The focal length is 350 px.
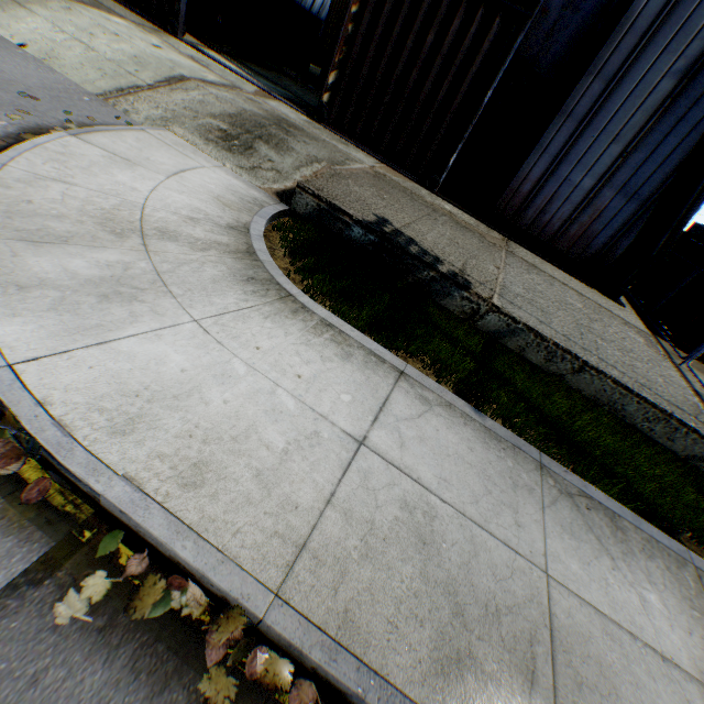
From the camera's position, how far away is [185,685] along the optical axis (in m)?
1.77

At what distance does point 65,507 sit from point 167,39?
14825 mm

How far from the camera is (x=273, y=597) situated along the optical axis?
2.03m

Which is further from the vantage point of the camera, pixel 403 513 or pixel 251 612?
pixel 403 513

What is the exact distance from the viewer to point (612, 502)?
159 inches

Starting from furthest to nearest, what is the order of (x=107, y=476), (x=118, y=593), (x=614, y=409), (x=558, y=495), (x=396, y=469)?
(x=614, y=409), (x=558, y=495), (x=396, y=469), (x=107, y=476), (x=118, y=593)

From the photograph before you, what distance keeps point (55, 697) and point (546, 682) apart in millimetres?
2774

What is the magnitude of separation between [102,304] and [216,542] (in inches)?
89.5

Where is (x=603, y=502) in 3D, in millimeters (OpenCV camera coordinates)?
(2833, 1692, 3967)

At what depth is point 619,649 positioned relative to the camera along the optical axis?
8.88ft

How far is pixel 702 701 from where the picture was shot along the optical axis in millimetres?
2680

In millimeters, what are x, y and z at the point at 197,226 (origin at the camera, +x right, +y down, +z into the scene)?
(-2044, -1666, 4656)

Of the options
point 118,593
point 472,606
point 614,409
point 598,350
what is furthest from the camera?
point 598,350

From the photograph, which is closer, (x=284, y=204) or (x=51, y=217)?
(x=51, y=217)

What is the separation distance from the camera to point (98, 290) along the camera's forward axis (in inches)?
124

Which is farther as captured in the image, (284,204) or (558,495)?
(284,204)

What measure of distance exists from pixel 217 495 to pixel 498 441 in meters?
3.04

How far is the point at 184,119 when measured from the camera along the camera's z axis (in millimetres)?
7453

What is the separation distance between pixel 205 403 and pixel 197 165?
519 centimetres

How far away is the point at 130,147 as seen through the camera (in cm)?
553

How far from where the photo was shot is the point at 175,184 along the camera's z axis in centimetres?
527

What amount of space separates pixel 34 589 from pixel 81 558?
0.69 feet

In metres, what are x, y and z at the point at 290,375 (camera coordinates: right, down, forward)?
(-0.59, 0.23, 3.37)
